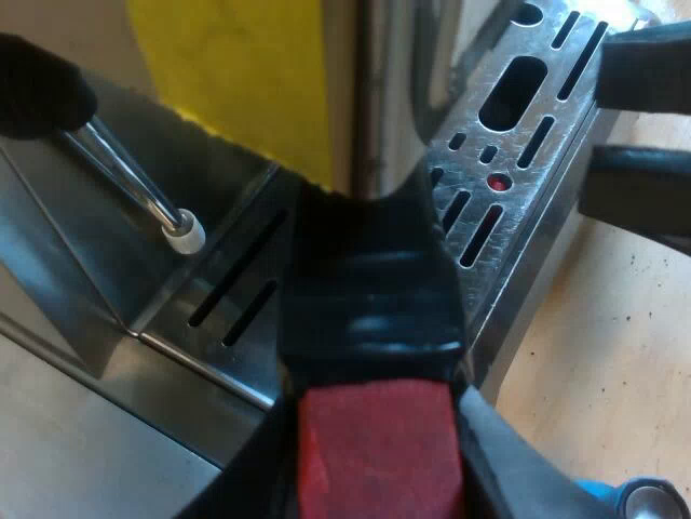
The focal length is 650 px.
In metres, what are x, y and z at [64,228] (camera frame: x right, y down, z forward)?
(-0.088, -0.014, 0.201)

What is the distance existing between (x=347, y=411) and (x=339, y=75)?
42 millimetres

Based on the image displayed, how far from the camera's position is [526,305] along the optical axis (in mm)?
271

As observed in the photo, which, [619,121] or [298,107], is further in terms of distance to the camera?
[619,121]

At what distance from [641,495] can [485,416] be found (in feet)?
0.48

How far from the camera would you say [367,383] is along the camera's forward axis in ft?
0.28

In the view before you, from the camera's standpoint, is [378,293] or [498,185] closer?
[378,293]

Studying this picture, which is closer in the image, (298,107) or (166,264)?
(298,107)

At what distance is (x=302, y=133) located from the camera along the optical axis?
74mm

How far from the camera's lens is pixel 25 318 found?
23.3 centimetres

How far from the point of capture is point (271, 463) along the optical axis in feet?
0.28

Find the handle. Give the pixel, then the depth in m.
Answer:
(366, 292), 0.090 m

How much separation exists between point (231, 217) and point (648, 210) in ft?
0.55

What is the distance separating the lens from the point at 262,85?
0.234ft

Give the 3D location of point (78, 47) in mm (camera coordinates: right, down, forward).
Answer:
(-36, -30, 85)

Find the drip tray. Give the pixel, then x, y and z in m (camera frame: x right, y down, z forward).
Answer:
[563,163], at (0.094, -0.051, 0.297)

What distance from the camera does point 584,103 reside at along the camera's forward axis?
315 mm

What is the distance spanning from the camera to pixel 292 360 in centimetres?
8.6

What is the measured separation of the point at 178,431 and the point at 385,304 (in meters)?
0.17

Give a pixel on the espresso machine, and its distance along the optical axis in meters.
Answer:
[65,238], 0.203 meters
